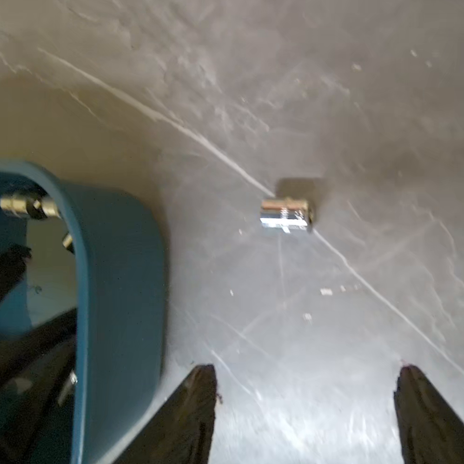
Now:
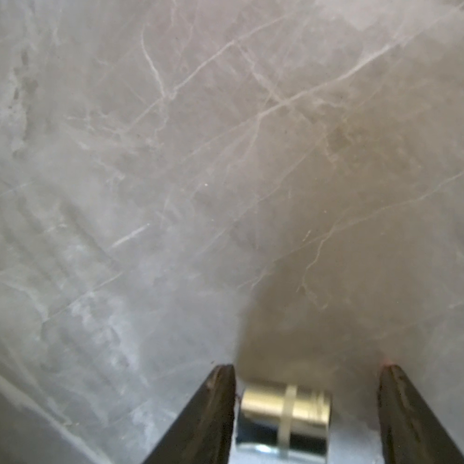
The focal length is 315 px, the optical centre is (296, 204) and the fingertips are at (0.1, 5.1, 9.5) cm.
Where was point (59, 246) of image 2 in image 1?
[169, 27]
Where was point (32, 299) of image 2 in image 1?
[157, 60]
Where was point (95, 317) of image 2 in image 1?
[191, 62]
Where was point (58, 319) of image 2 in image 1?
[172, 68]
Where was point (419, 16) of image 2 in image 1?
out of view
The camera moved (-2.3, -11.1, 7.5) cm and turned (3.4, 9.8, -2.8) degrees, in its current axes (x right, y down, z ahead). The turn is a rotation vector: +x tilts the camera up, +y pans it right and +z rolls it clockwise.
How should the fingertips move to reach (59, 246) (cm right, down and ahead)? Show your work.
In image 1: (169, 27)
Lens distortion: small, but non-square pixels can throw off triangulation
Depth by eye ~ 11.3 cm
Right of the camera = (x - centre x) * depth / focal length = (59 - 296) * 11.3 / 315 = -8.5 cm
Down from the camera = (y - centre y) * depth / focal length = (246 - 204) * 11.3 / 315 = 1.5 cm
From the fingertips = (right, down, depth) - fingertips = (-8.5, 1.5, 11.3) - (0.1, 5.1, 9.5) = (-8.6, -3.6, 1.8) cm
If I closed now, would that point be between the fingertips? no
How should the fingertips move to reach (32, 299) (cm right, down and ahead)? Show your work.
In image 1: (157, 60)
Lens distortion: small, but non-square pixels can throw off triangulation
Depth by eye ~ 11.3 cm
Right of the camera ~ -9.5 cm
Down from the camera ~ 3.2 cm
From the fingertips = (right, down, depth) - fingertips = (-9.5, 3.2, 11.3) - (0.1, 5.1, 9.5) = (-9.6, -1.9, 1.8) cm
If I closed now, would that point be between the fingertips? no
